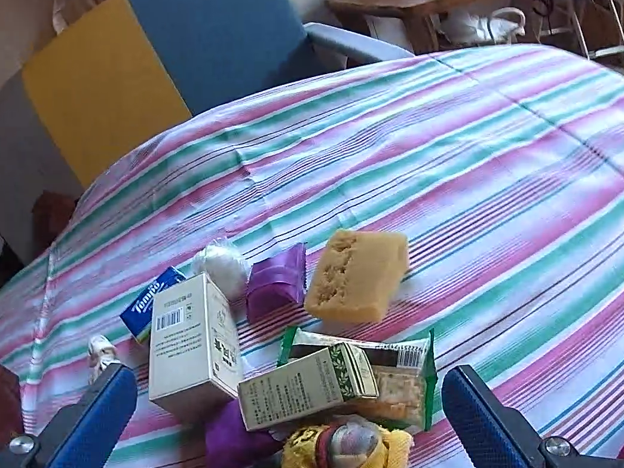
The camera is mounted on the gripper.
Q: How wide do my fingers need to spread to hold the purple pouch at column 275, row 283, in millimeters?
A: 50mm
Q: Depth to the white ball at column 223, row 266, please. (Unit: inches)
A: 12.2in
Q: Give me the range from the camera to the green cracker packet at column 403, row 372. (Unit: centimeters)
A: 19.4cm
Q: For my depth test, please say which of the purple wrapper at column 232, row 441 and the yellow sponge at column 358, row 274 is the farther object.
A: The yellow sponge
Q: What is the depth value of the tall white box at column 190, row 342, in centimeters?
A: 23.8cm
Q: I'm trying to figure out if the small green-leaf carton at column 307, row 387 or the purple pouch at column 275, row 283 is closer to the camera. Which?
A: The small green-leaf carton
